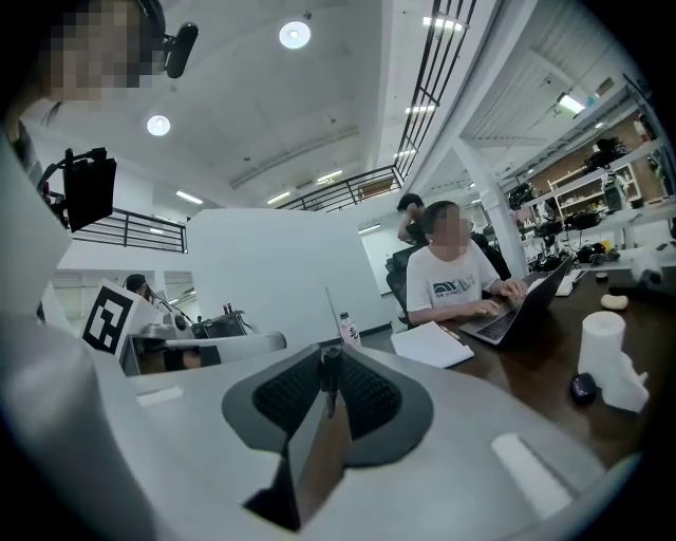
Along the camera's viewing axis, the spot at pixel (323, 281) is 2.60 meters out.
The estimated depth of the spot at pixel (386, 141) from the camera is 4.03 meters.
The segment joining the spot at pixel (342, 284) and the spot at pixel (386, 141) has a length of 4.61 meters.
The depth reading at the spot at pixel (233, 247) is 2.58 meters.
